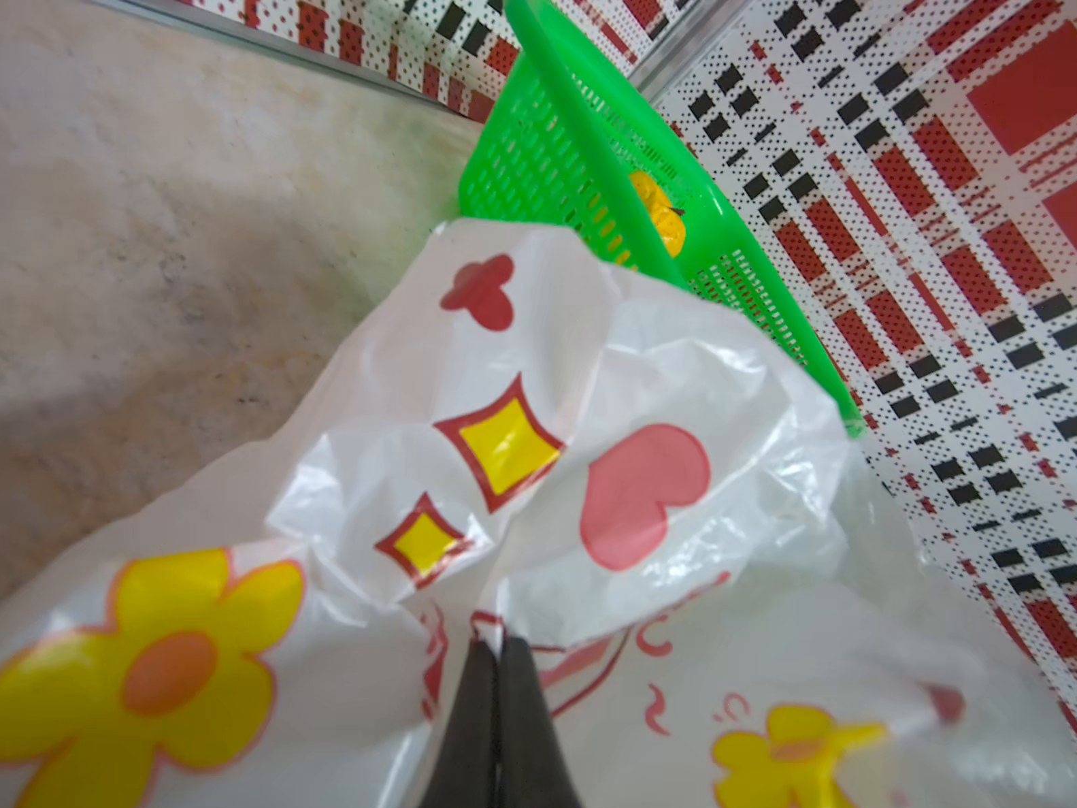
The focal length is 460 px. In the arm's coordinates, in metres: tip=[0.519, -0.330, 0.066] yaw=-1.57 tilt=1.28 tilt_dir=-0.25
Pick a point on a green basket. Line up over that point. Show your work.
Green basket: at (572, 128)
Spot straight below the gripper: (374, 702)
Gap right in the image ≈ 0.002 m
Gap up in the image ≈ 0.177 m
Image right, in the arm's axes = (cos(yaw), sin(yaw)) = (cos(-1.57), sin(-1.57)) = (0.001, -1.000)
Image up, in the arm's axes = (-sin(yaw), cos(yaw)) = (1.000, 0.001)
Move = gap right × image right + gap up × image up = 0.002 × (0.001, -1.000) + 0.177 × (1.000, 0.001) = (0.177, -0.002) m
Goal = tip + move = (0.519, -0.330) + (0.177, -0.002) = (0.696, -0.332) m
Distance to move = √(0.177² + (-0.002)²) = 0.177 m
Already lined up (within 0.02 m)? 0.177 ≥ 0.02, so no
